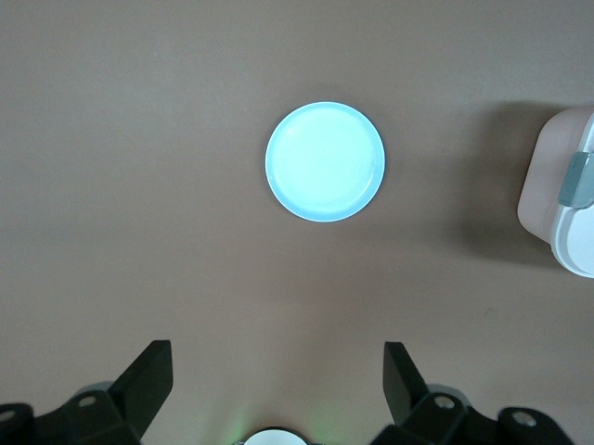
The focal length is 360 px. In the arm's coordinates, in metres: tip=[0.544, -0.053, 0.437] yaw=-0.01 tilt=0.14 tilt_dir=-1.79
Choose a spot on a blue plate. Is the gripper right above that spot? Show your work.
Blue plate: pixel (325, 153)
Where the gripper would land: (301, 204)
Error right in the image ≈ 0.039 m
Error up in the image ≈ 0.081 m
Image right, in the arm's axes = (cos(yaw), sin(yaw)) = (cos(-0.01), sin(-0.01)) = (1.000, -0.010)
Image up, in the arm's axes = (-sin(yaw), cos(yaw)) = (0.010, 1.000)
Move = error right × image right + error up × image up = 0.039 × (1.000, -0.010) + 0.081 × (0.010, 1.000) = (0.040, 0.081) m
New position = tip + move = (0.544, -0.053) + (0.040, 0.081) = (0.584, 0.028) m
Length of the move = √(0.040² + 0.081²) = 0.090 m
Lined up (within 0.02 m)? 0.090 ≥ 0.02, so no
